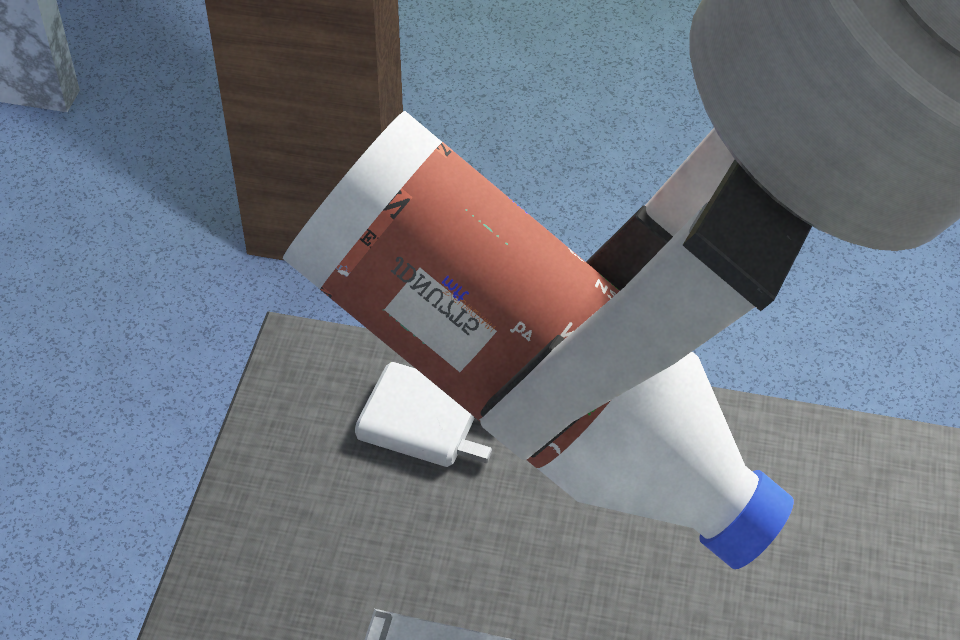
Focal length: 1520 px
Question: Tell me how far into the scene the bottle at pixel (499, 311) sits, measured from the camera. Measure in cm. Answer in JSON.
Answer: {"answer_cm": 45.0}

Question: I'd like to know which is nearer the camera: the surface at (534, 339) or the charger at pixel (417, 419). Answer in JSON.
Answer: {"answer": "surface at (534, 339)"}

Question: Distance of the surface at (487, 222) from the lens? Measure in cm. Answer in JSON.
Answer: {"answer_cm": 45.5}

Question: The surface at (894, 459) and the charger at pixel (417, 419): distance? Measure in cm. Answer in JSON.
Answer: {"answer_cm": 21.9}

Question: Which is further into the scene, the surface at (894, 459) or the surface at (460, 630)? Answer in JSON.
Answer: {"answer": "surface at (894, 459)"}

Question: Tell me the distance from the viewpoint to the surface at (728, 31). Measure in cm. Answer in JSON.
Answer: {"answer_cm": 35.4}

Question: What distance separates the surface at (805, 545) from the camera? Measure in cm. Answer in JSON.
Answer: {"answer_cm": 66.8}

